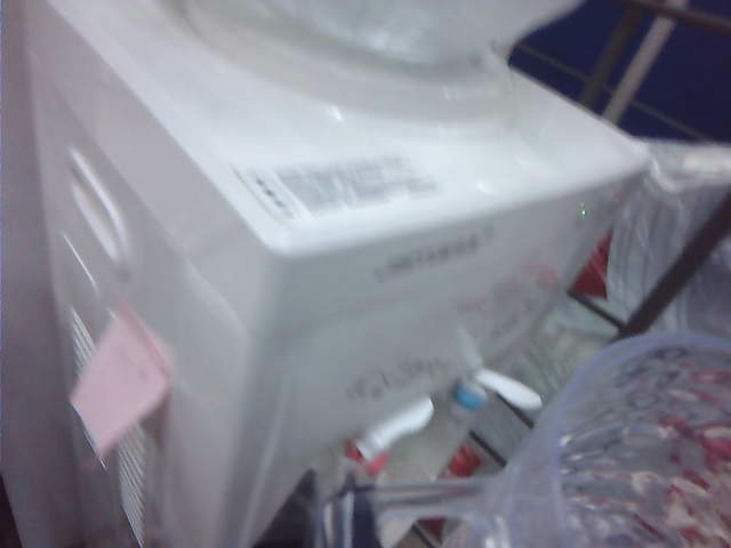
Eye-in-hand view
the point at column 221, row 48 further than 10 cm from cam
Yes.
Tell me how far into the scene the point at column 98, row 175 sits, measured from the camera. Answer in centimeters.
I'd estimate 27.3 cm.
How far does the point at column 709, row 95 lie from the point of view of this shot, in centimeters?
The depth is 143.3 cm.
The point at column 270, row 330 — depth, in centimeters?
I'd say 18.2 cm.
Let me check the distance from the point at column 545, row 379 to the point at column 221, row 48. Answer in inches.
It's about 24.2 in.
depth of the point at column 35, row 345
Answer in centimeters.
49.3 cm from the camera.
